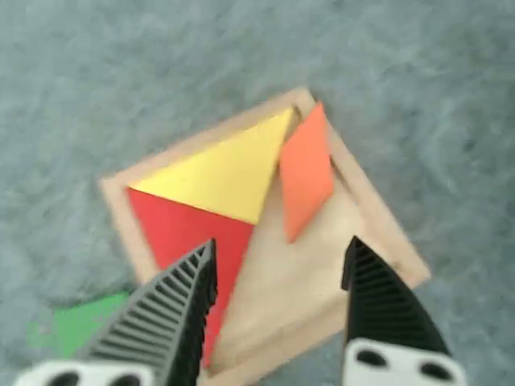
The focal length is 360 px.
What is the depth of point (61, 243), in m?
0.19
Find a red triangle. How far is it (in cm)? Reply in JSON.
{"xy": [174, 227], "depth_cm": 18.5}
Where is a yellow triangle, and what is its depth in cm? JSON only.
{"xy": [224, 180], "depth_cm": 18.9}
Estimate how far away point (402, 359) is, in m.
0.07
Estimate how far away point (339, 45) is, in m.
0.21
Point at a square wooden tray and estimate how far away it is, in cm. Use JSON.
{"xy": [288, 301], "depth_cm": 17.6}
